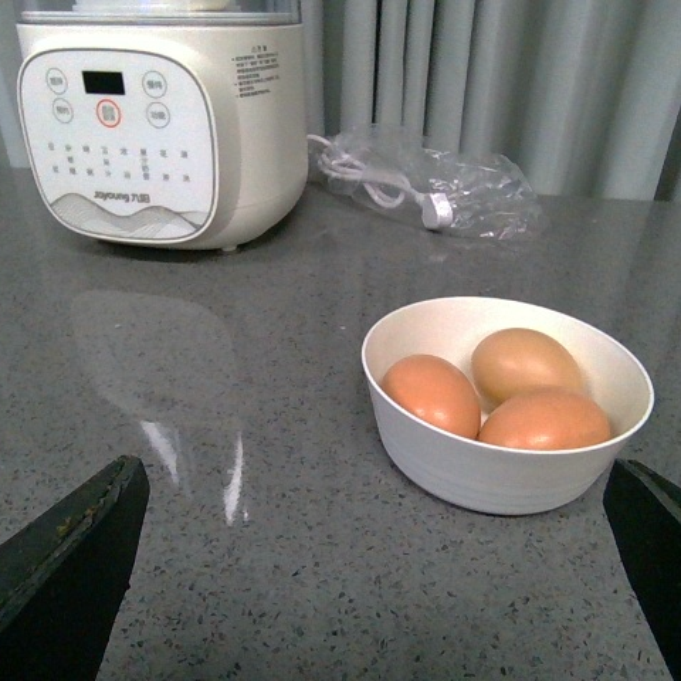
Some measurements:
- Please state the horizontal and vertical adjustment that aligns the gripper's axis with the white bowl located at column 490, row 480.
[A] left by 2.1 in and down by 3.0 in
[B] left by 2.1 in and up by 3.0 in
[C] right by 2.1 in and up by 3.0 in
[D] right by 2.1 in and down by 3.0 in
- [D] right by 2.1 in and down by 3.0 in
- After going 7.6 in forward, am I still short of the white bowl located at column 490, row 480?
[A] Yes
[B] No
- [B] No
